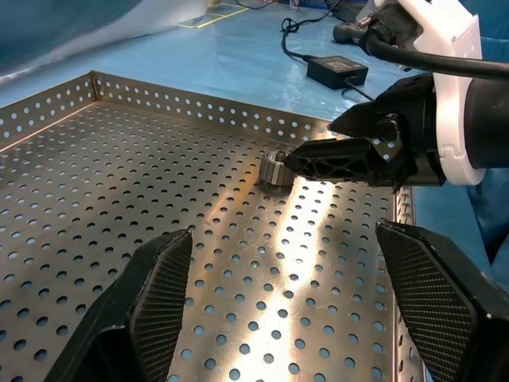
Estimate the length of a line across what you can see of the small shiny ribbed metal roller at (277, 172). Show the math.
Real span ≈ 3.3 cm
Endpoints: (277, 151), (277, 185)
Span in the image = 185 - 151 = 34 px
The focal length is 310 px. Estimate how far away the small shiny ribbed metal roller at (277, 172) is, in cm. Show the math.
Distance from the camera = focal length × real span / span in the image = 310 × 3.3 / 34 = 30.1 cm
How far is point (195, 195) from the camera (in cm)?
28.6
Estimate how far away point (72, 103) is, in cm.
39.6
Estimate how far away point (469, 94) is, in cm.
14.7
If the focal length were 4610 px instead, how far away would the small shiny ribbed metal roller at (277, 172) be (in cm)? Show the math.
Distance from the camera = focal length × real span / span in the image = 4610 × 3.3 / 34 = 447.4 cm
